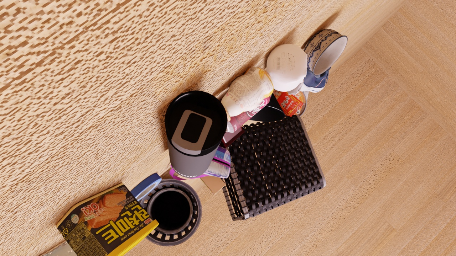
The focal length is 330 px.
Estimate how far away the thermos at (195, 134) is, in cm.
53.7
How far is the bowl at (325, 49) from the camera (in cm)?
80.7
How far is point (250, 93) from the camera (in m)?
0.546
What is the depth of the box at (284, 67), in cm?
66.8
